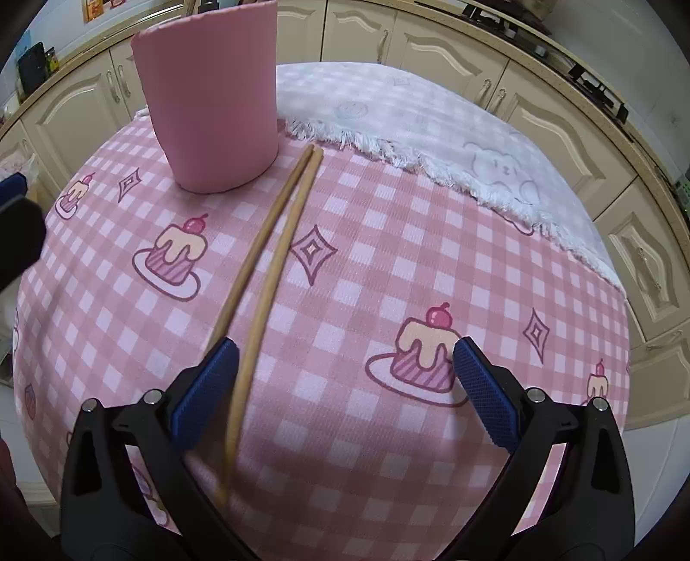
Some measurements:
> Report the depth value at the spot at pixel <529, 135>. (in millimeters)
Approximately 484 mm
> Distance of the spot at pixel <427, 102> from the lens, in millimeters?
Approximately 232 mm
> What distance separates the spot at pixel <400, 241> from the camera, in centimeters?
Approximately 14.7 cm
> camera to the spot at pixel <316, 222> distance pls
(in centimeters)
Approximately 14.5 cm
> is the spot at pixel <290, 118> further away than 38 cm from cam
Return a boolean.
False
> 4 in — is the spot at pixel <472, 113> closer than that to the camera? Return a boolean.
False
